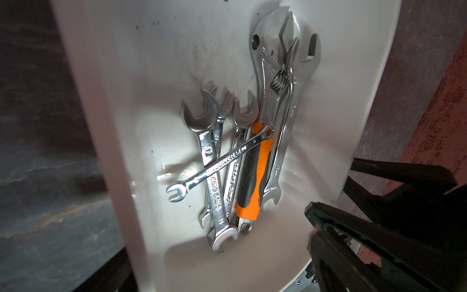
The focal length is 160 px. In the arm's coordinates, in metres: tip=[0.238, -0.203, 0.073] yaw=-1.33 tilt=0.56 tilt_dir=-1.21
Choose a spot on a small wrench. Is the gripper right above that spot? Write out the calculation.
Small wrench: pixel (219, 164)
Where the gripper would land: (198, 187)
Gap right in the picture ≈ 0.016 m
Gap up in the picture ≈ 0.020 m
Picture right, in the arm's axes = (cos(yaw), sin(yaw)) = (cos(-1.33), sin(-1.33)) = (0.238, -0.971)
Picture up, in the arm's axes = (-sin(yaw), cos(yaw)) = (0.971, 0.238)
Move = gap right × picture right + gap up × picture up = 0.016 × (0.238, -0.971) + 0.020 × (0.971, 0.238) = (0.023, -0.011) m
Goal = tip + move = (0.238, -0.203) + (0.023, -0.011) = (0.261, -0.214) m
Distance to move = √(0.023² + (-0.011)²) = 0.025 m
Lined up (within 0.02 m)? 0.025 ≥ 0.02, so no
